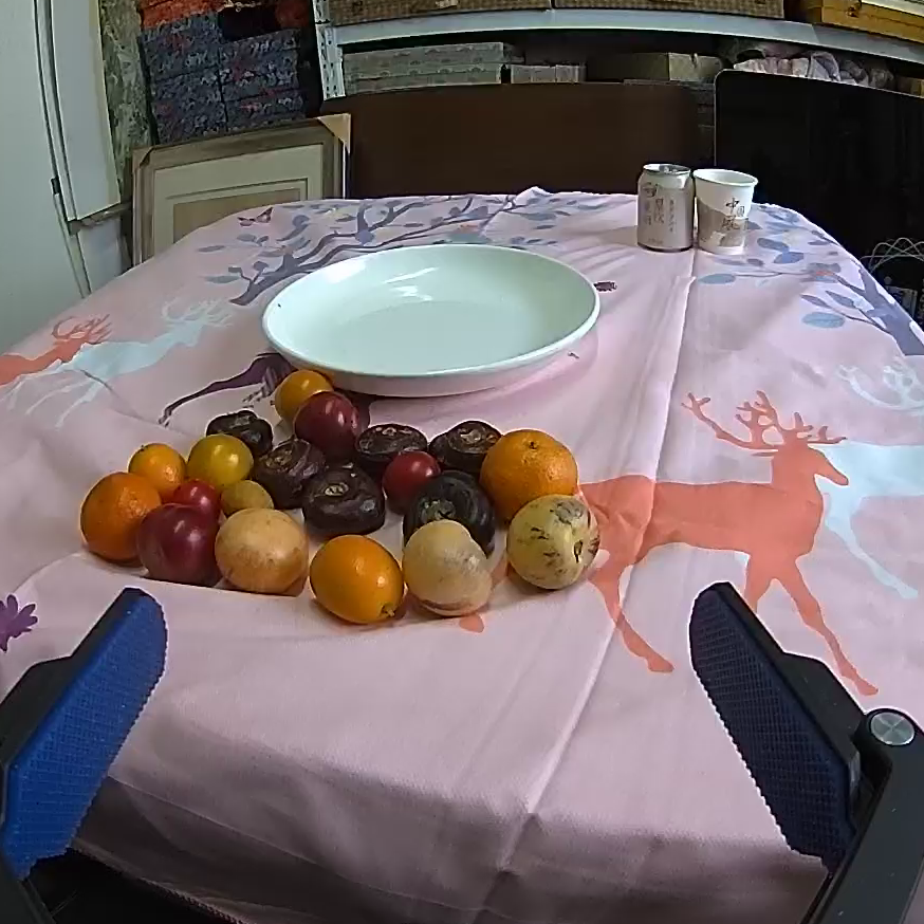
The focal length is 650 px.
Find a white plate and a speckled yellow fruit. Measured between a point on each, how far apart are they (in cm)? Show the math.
White plate: at (412, 320), depth ~ 52.7 cm
Speckled yellow fruit: at (553, 530), depth ~ 26.1 cm
Gap in the image plane ~ 13.8 cm
Depth gap = 52.7 - 26.1 = 26.6 cm
Total distance = sqrt(gap in the image plane**2 + depth gap**2) = sqrt(13.8**2 + 26.6**2) = 30.0 cm
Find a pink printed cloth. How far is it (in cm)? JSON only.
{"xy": [506, 816], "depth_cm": 17.1}
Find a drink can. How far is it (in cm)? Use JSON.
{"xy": [665, 186], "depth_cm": 63.6}
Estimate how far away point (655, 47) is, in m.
1.33
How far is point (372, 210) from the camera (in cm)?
88.3
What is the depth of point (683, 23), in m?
1.19
